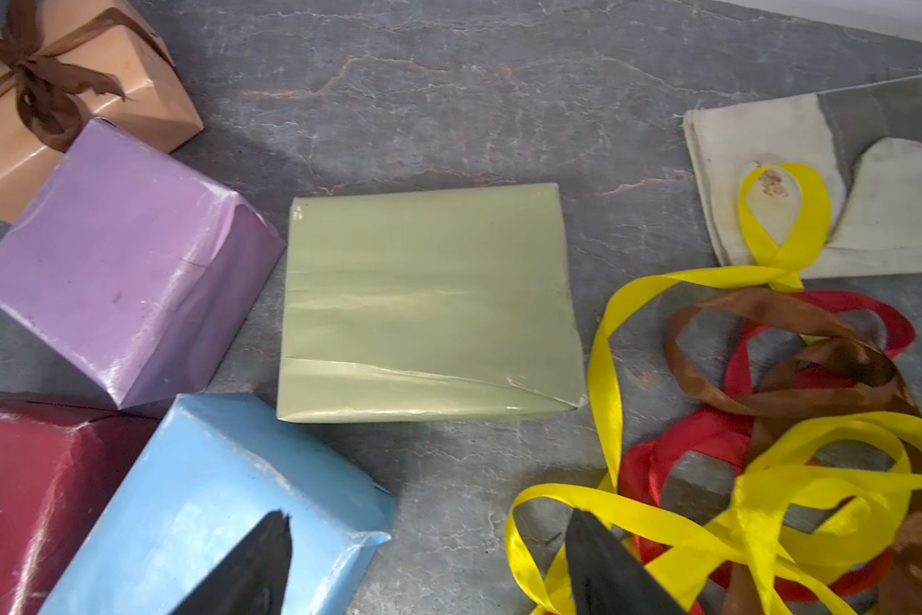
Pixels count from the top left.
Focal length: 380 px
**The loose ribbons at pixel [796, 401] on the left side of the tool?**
no

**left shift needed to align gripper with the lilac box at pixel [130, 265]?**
yes

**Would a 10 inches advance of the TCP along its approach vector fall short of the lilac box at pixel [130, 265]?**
no

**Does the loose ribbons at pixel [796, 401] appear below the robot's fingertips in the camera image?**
no

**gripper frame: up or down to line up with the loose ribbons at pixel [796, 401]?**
down

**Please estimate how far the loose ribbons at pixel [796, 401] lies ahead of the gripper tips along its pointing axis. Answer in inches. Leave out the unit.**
5.1

